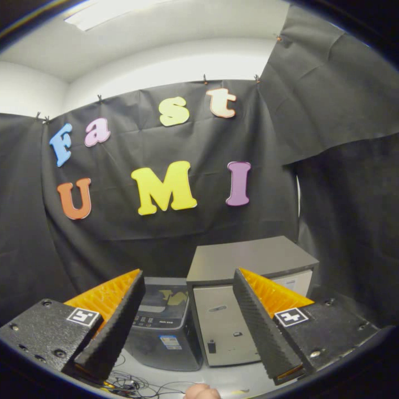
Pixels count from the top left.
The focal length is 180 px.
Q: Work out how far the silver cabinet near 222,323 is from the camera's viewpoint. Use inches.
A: 14.7 inches
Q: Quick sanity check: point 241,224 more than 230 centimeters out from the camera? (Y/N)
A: N
